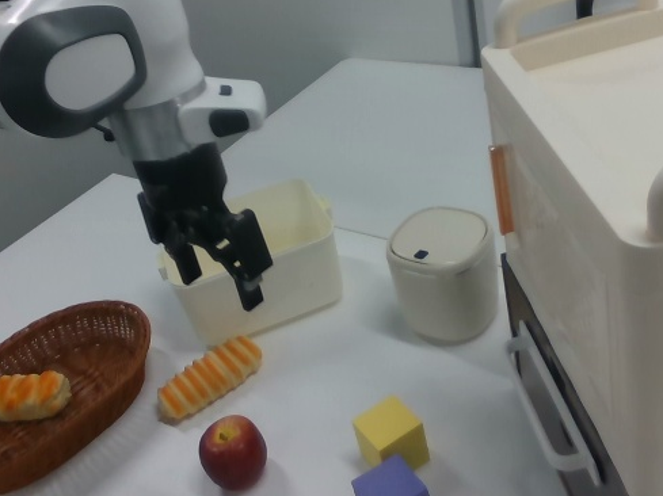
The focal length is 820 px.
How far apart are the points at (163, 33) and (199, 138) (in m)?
0.091
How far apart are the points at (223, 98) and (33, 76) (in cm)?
16.2
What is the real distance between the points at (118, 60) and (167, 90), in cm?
6.2
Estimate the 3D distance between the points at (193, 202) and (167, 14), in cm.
16.1
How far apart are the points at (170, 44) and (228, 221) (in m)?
0.156
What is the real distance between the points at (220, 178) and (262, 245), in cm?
7.0
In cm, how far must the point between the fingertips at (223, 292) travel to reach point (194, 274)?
4.4
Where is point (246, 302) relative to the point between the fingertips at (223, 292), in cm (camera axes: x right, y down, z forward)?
2.6, 0.6, -4.4
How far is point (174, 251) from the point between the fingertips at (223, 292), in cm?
6.2
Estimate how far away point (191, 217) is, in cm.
73.6
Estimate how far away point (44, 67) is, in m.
0.560
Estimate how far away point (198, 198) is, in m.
0.705
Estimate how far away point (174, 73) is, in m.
0.652
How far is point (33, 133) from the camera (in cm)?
58.9
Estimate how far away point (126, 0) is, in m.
0.609
